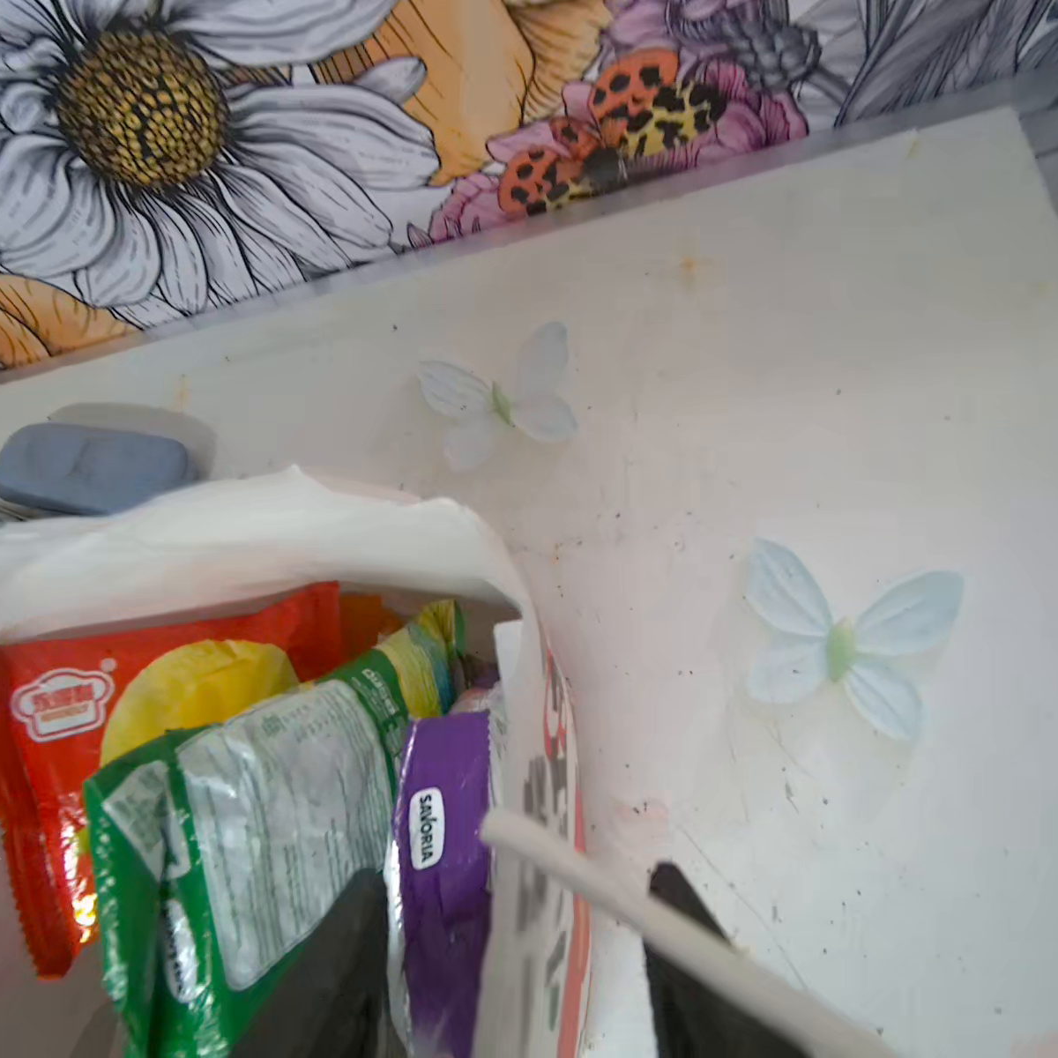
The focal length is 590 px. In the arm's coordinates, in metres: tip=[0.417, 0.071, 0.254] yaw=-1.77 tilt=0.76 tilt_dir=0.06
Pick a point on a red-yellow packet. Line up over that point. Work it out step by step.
Red-yellow packet: at (75, 699)
Going straight down, the gripper lands at: (614, 779)
Error right in the picture ~ -0.126 m
Error up in the picture ~ 0.033 m
Picture right, in the arm's axes = (cos(yaw), sin(yaw)) = (cos(-1.77), sin(-1.77)) = (-0.198, -0.980)
Picture up, in the arm's axes = (-sin(yaw), cos(yaw)) = (0.980, -0.198)
Move = error right * picture right + error up * picture up = -0.126 * (-0.198, -0.980) + 0.033 * (0.980, -0.198) = (0.057, 0.117) m
New position = tip + move = (0.417, 0.071) + (0.057, 0.117) = (0.474, 0.188) m
Length of the move = sqrt(0.057**2 + 0.117**2) = 0.130 m
Lined up to begin with (within 0.02 m)? 0.130 >= 0.02, so no
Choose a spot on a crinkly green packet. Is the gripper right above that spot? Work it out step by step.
Crinkly green packet: at (240, 817)
Going straight down, the gripper lands at: (614, 779)
Error right in the picture ~ -0.072 m
Error up in the picture ~ 0.007 m (as if seen from straight overhead; perspective puts the point's pixel below the landing spot)
Picture right, in the arm's axes = (cos(yaw), sin(yaw)) = (cos(-1.77), sin(-1.77)) = (-0.198, -0.980)
Picture up, in the arm's axes = (-sin(yaw), cos(yaw)) = (0.980, -0.198)
Move = error right * picture right + error up * picture up = -0.072 * (-0.198, -0.980) + 0.007 * (0.980, -0.198) = (0.021, 0.069) m
New position = tip + move = (0.417, 0.071) + (0.021, 0.069) = (0.438, 0.140) m
Length of the move = sqrt(0.021**2 + 0.069**2) = 0.072 m
Lined up (within 0.02 m)? 0.072 >= 0.02, so no
